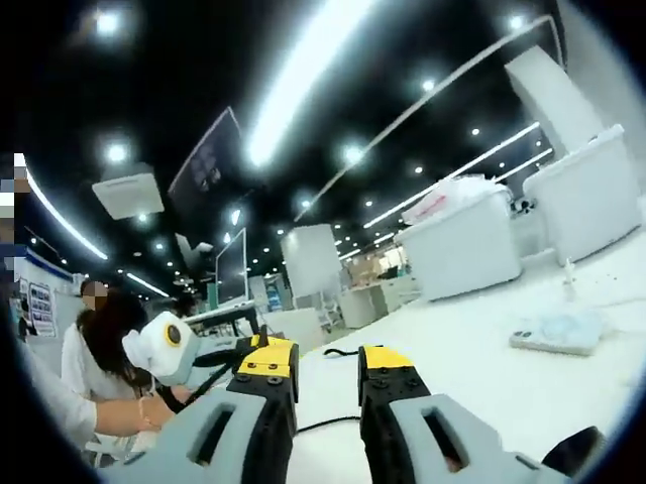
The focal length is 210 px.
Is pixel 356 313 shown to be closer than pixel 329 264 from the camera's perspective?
Yes

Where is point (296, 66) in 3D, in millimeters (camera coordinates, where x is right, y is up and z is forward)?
(-336, 1556, 1383)

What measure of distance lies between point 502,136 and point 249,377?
18.188 feet

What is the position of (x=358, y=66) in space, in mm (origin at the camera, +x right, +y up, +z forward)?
(273, 1978, 1776)

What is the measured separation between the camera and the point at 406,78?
6.526ft

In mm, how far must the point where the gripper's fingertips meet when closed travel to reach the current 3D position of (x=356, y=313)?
3814

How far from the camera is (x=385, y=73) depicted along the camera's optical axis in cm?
190.4

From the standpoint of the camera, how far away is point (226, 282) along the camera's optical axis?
28.96 inches

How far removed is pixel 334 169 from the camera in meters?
3.65

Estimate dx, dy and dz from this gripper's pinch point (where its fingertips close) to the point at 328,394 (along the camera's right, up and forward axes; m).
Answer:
(-0.020, -0.178, 0.138)

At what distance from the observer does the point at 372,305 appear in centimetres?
393.2

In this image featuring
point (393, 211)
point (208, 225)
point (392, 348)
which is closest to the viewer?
point (392, 348)

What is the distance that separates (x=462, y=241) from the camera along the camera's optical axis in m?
0.56

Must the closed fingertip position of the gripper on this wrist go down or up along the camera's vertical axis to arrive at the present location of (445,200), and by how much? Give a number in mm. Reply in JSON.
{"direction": "up", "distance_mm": 185}

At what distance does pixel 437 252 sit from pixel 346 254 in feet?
16.64

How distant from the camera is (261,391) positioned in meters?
0.06

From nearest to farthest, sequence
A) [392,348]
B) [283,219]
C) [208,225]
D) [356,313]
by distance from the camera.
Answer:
[392,348] < [208,225] < [356,313] < [283,219]

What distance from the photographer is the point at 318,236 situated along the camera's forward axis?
552.5cm

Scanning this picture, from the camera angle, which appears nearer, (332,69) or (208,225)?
(208,225)

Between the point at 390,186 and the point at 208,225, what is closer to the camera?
the point at 208,225

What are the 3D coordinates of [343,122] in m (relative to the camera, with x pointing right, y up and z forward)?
(0.130, 1.675, 2.649)

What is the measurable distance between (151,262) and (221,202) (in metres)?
5.42

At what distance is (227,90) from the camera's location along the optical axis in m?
1.51

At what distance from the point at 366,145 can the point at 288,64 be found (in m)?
1.78

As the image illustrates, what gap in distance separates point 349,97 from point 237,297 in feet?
8.59

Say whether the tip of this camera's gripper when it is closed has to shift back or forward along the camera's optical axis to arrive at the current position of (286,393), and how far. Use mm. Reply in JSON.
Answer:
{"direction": "back", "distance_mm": 65}

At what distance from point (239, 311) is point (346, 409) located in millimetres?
492
